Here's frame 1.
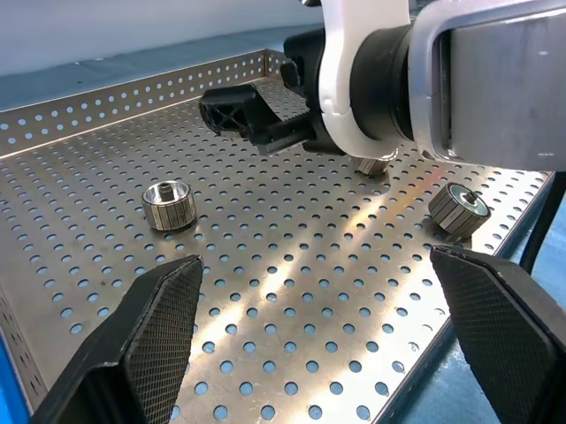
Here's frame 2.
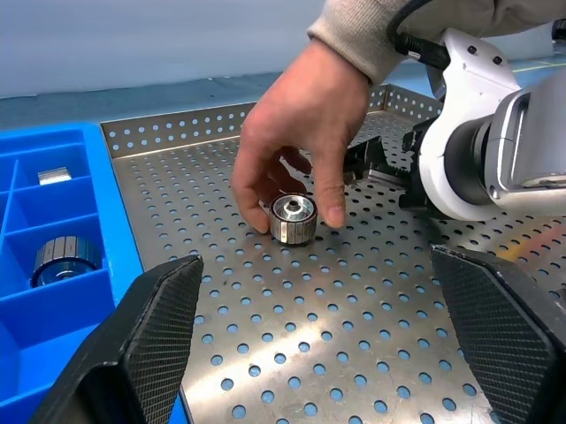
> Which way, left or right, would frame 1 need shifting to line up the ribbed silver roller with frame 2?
right
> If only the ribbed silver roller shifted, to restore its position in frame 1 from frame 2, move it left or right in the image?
left
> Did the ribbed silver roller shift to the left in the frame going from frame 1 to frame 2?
no
